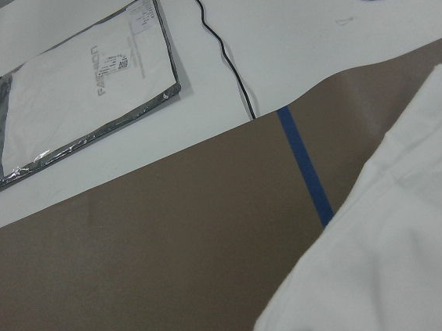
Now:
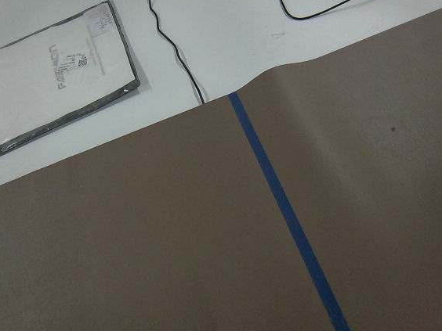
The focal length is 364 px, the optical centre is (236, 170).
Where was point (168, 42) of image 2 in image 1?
[214, 36]
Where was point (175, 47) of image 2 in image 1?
[220, 42]
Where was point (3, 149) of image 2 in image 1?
[42, 164]
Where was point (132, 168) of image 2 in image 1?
[157, 207]
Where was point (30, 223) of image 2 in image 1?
[47, 269]
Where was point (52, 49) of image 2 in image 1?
[93, 51]
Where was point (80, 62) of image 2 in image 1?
[120, 64]
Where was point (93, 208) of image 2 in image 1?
[112, 256]
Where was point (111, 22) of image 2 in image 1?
[154, 16]
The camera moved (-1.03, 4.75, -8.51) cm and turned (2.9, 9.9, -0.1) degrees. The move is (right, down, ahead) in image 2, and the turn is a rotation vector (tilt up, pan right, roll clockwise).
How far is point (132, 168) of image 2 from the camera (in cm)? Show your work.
Match in image 1: (157, 207)
Lens distortion: small
Corrected for the turn = (157, 207) rotated by (-2.9, -9.9, 0.1) degrees = (87, 228)
Shift in y = 228 − 168 = 60 px
Pixels from centre = 228 − 170 = 58 px
Depth = (focal length × move down − pixels from centre × move ahead) / shift = (364 × 4.75 − 58 × (-8.51)) / 60 = (1729 − (-493.58)) / 60 = 2222.58 / 60 = 37.0 cm
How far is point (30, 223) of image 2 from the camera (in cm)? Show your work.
Match in image 1: (47, 269)
Lens distortion: small
Corrected for the turn = (47, 269) rotated by (-2.9, -9.9, 0.1) degrees = (-46, 302)
Shift in y = 302 − 223 = 79 px
Pixels from centre = 302 − 170 = 132 px
Depth = (focal length × move down − pixels from centre × move ahead) / shift = (364 × 4.75 − 132 × (-8.51)) / 79 = (1729 − (-1123.32)) / 79 = 2852.32 / 79 = 36.1 cm
